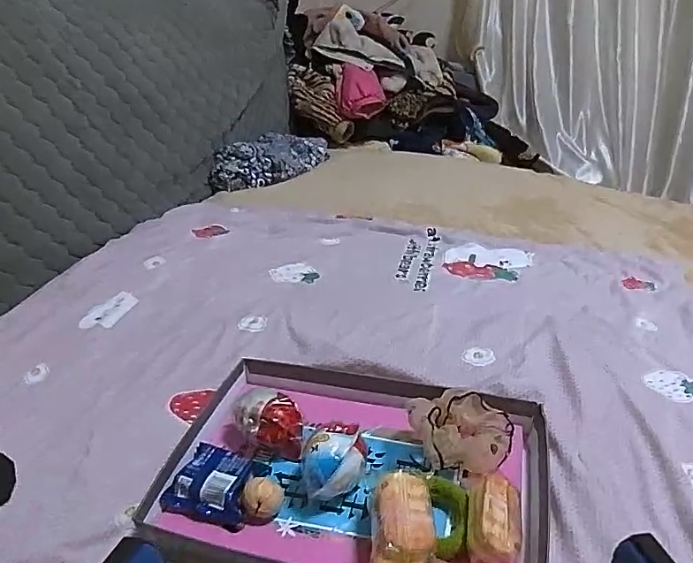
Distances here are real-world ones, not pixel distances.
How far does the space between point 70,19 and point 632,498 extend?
3.842 feet

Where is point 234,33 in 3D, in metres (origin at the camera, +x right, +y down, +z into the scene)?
(-0.335, -0.746, 1.473)

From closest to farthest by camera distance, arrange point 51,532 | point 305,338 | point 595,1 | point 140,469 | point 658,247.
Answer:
point 51,532 < point 140,469 < point 305,338 < point 658,247 < point 595,1

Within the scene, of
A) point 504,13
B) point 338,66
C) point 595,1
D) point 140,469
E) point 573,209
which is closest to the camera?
point 140,469

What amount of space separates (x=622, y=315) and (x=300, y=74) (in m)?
1.53

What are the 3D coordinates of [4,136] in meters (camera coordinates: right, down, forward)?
(-0.568, -0.268, 0.759)

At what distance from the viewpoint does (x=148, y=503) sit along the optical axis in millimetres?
380

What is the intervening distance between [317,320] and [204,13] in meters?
1.10

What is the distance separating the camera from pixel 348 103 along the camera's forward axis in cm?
177.7

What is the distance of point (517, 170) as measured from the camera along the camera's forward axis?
5.209 ft

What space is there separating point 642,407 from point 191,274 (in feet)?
2.07

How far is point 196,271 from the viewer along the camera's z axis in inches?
31.33

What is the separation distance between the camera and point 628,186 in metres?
2.35

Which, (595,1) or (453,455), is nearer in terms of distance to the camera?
(453,455)

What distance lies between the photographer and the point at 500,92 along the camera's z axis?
2392 millimetres

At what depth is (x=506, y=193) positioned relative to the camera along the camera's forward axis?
132.5 centimetres

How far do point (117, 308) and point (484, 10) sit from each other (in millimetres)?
2294

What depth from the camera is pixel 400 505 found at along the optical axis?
1.152 ft

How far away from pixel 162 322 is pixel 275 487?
342 mm

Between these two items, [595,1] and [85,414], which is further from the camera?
[595,1]

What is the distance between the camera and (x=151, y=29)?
3.701 ft

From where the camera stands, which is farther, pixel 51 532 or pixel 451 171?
pixel 451 171

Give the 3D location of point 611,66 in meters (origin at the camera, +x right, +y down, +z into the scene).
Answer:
(1.186, -1.060, 2.188)
